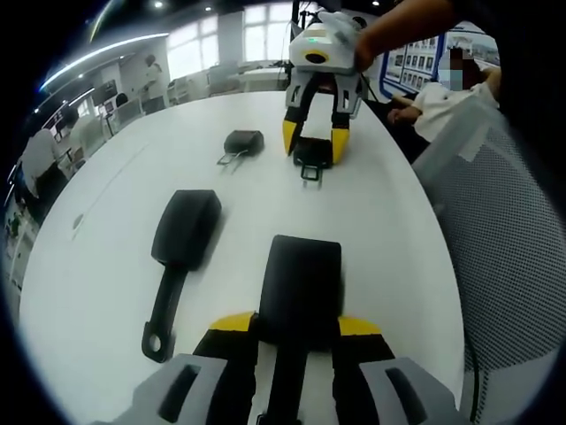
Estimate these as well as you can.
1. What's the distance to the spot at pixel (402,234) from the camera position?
~0.170 metres
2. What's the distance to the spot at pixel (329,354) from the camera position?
~0.106 metres
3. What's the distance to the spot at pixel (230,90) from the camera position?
~2.692 metres
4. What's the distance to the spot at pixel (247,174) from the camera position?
~0.225 metres
